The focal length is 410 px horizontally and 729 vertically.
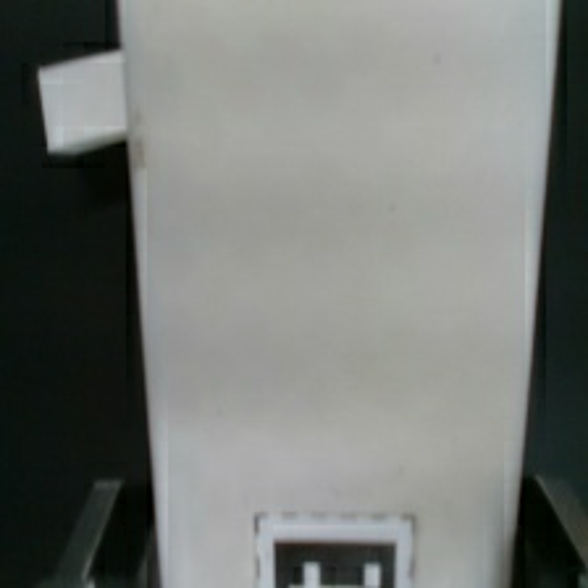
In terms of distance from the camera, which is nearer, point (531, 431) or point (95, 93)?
point (95, 93)

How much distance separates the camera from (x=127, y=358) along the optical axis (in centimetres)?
23.3

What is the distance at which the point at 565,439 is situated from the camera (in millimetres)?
269

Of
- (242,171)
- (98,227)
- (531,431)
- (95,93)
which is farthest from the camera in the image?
(531,431)

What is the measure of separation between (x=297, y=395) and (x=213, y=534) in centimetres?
2.1

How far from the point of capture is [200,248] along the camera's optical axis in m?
0.064

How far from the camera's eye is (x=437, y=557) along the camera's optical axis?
0.071 meters

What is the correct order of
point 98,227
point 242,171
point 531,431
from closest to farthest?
1. point 242,171
2. point 98,227
3. point 531,431

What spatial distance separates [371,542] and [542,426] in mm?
244

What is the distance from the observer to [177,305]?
0.216 feet

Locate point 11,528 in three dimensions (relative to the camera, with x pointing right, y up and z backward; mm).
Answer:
(-162, -76, -234)

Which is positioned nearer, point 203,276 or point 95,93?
point 203,276

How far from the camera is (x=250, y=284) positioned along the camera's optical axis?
65 millimetres

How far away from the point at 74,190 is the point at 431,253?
21.3cm

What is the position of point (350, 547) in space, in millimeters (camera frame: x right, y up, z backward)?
(9, -25, -71)

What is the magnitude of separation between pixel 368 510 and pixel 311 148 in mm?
35

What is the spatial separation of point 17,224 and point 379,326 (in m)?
0.225

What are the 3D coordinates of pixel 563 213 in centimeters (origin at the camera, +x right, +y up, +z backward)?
(16.3, 2.6, -25.6)

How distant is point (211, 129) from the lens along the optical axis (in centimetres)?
6.2

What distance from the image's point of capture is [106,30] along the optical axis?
0.712 feet

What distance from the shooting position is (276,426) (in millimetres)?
68

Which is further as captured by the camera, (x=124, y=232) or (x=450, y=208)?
(x=124, y=232)

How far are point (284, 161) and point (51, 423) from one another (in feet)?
0.730
